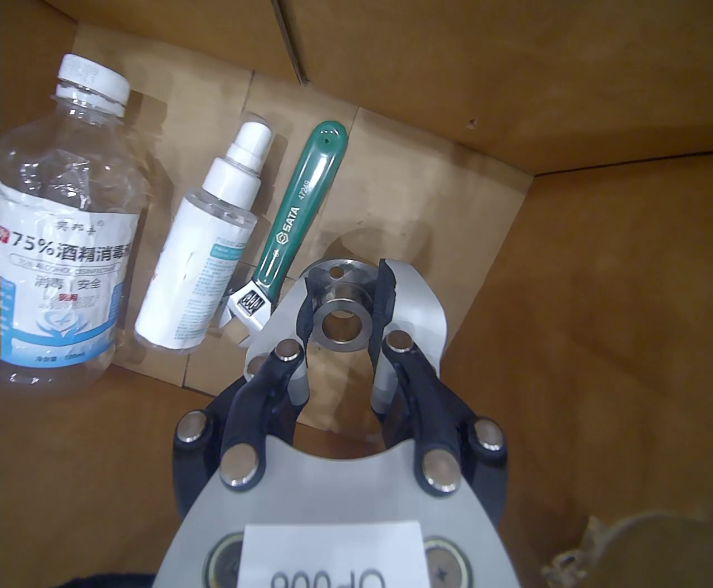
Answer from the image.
Q: Find the distance between the spot at pixel (x=95, y=216) and the camera. I need it in inches.
A: 5.0 inches.
Q: Next: the spot at pixel (x=295, y=253) or the white spray bottle at (x=201, y=257), which is closer to the camera?
A: Pretty sure it's the white spray bottle at (x=201, y=257).
Q: As seen in the photo, which lies farther from the camera: the spot at pixel (x=557, y=439) or the green-handled wrench at (x=301, y=206)?
A: My answer is the green-handled wrench at (x=301, y=206).
